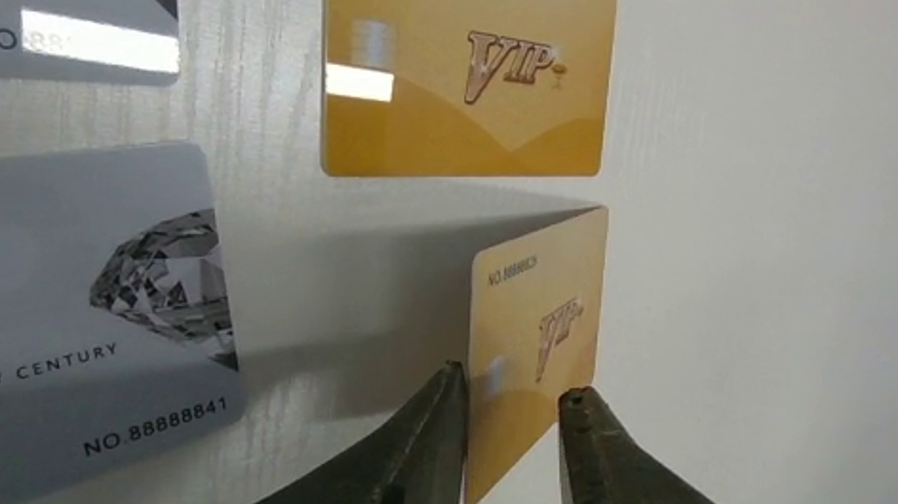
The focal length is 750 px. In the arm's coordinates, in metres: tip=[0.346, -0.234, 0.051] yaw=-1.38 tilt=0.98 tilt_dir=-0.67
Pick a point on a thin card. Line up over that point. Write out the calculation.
Thin card: pixel (88, 358)
Spot straight below the gripper: (407, 361)
Offset right in the image ≈ -0.064 m
Offset up in the image ≈ 0.018 m
Image right, in the arm's axes = (cos(yaw), sin(yaw)) = (cos(-1.38), sin(-1.38)) = (0.190, -0.982)
Image up, in the arm's axes = (-sin(yaw), cos(yaw)) = (0.982, 0.190)
Move = offset right * image right + offset up * image up = -0.064 * (0.190, -0.982) + 0.018 * (0.982, 0.190) = (0.006, 0.066) m
New position = tip + move = (0.346, -0.234) + (0.006, 0.066) = (0.352, -0.168) m
Distance to move = sqrt(0.006^2 + 0.066^2) = 0.066 m
Already lined up (within 0.02 m)? 0.066 >= 0.02, so no
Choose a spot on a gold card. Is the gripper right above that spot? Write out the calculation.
Gold card: pixel (468, 35)
Spot straight below the gripper: (407, 361)
Offset right in the image ≈ 0.020 m
Offset up in the image ≈ 0.071 m
Image right, in the arm's axes = (cos(yaw), sin(yaw)) = (cos(-1.38), sin(-1.38)) = (0.190, -0.982)
Image up, in the arm's axes = (-sin(yaw), cos(yaw)) = (0.982, 0.190)
Move = offset right * image right + offset up * image up = 0.020 * (0.190, -0.982) + 0.071 * (0.982, 0.190) = (0.074, -0.006) m
New position = tip + move = (0.346, -0.234) + (0.074, -0.006) = (0.420, -0.240) m
Distance to move = sqrt(0.074^2 + (-0.006)^2) = 0.074 m
Lined up (within 0.02 m)? 0.074 >= 0.02, so no
